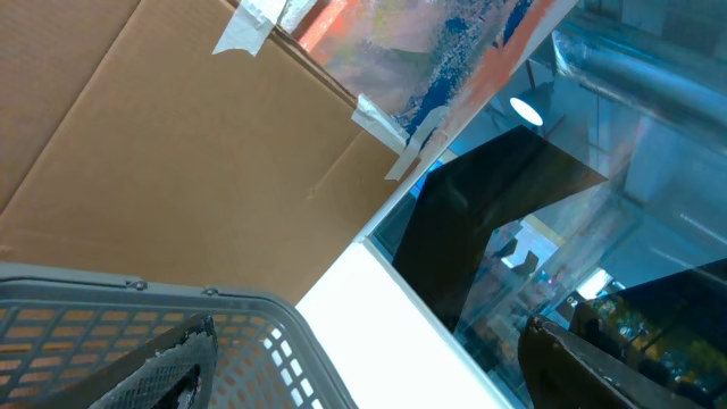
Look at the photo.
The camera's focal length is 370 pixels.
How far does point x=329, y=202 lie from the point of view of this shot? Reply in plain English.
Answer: It's roughly 75 cm from the lens.
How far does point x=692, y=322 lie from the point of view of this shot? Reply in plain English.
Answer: It's roughly 58 cm from the lens.
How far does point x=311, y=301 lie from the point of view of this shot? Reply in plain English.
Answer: It's roughly 91 cm from the lens.
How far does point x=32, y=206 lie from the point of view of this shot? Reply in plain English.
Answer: It's roughly 42 cm from the lens.
